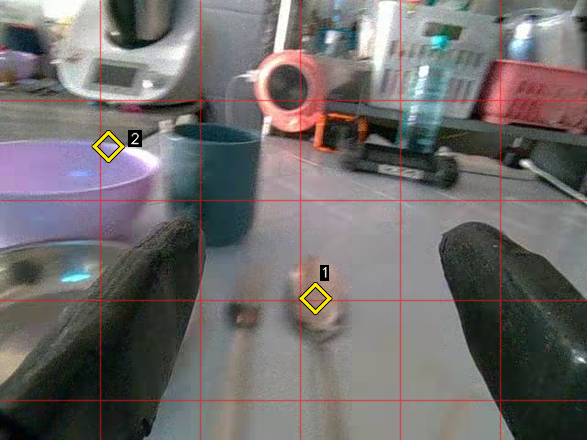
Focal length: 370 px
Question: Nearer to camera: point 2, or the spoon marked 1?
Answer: The spoon marked 1.

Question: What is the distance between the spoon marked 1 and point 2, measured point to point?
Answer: 243 mm.

